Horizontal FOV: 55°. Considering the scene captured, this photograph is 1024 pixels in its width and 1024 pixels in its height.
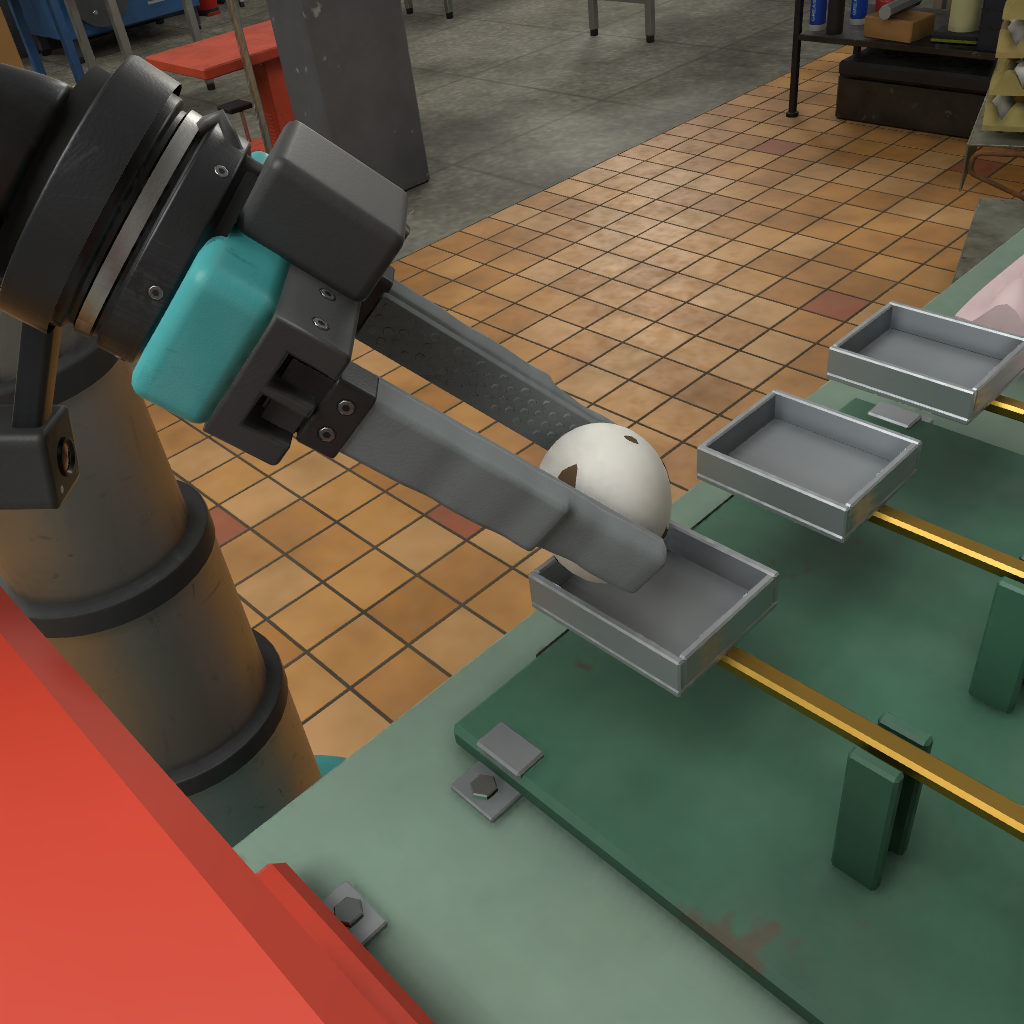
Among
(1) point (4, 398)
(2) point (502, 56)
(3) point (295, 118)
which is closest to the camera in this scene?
(1) point (4, 398)

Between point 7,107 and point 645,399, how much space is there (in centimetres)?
200.4

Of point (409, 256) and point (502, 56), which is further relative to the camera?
point (502, 56)

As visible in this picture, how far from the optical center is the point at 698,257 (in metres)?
2.69

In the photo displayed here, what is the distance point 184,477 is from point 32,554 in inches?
64.34

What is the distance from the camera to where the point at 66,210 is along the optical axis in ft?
0.69

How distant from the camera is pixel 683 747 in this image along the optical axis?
36.8 centimetres

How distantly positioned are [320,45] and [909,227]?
1773mm

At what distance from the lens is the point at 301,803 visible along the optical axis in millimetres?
382

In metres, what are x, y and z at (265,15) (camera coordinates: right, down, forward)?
(-1.503, -3.028, 5.997)

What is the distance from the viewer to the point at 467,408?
221.4 centimetres

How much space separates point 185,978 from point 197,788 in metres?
0.60

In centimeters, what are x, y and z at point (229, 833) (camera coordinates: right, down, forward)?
(-20.1, 22.9, 69.9)

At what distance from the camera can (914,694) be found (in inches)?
14.79

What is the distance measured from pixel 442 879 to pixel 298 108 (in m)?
3.17

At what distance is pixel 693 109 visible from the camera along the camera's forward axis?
12.107 ft

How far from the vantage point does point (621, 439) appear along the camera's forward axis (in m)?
0.29

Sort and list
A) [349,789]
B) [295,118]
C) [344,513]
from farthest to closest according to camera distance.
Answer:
[295,118] > [344,513] > [349,789]

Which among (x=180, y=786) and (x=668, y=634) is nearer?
(x=668, y=634)

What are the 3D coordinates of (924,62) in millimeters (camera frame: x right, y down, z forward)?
(1332, -1452, 3175)

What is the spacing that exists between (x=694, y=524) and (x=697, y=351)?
6.179 feet

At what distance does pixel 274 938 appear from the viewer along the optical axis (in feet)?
0.34

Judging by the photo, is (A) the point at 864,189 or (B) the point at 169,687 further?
(A) the point at 864,189
